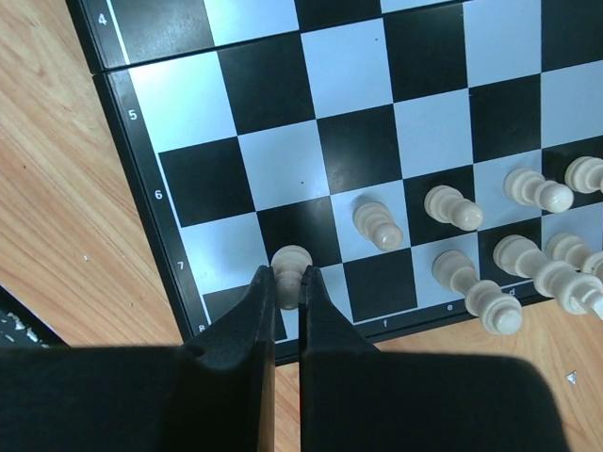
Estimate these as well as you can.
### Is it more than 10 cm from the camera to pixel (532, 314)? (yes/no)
Yes.

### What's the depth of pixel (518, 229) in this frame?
18.3 cm.

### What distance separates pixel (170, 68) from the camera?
14.8 cm.

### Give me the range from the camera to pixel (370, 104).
15.9 cm.

